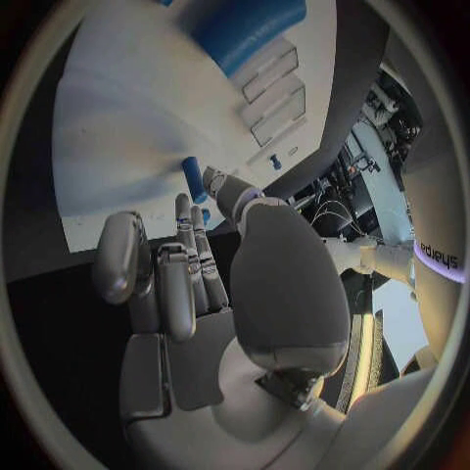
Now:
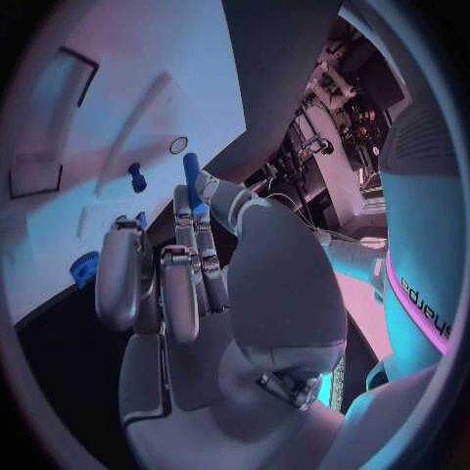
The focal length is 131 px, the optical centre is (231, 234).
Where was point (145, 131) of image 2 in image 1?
[287, 138]
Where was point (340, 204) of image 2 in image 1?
[386, 226]
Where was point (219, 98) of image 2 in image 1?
[315, 129]
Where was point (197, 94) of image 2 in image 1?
[309, 126]
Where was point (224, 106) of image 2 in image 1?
[315, 133]
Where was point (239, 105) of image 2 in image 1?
[321, 133]
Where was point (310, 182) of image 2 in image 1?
[358, 200]
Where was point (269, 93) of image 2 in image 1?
[336, 125]
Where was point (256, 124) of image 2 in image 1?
[324, 144]
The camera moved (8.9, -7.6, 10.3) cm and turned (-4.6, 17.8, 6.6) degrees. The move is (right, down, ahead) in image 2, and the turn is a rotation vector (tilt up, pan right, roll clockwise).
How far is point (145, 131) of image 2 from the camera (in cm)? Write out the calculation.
In image 1: (287, 138)
Lens distortion: too large to triangulate
Estimated depth ≈ 8.2 cm
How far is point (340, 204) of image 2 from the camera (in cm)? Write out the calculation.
In image 1: (386, 226)
Lens distortion: too large to triangulate
Estimated depth ≈ 232.0 cm
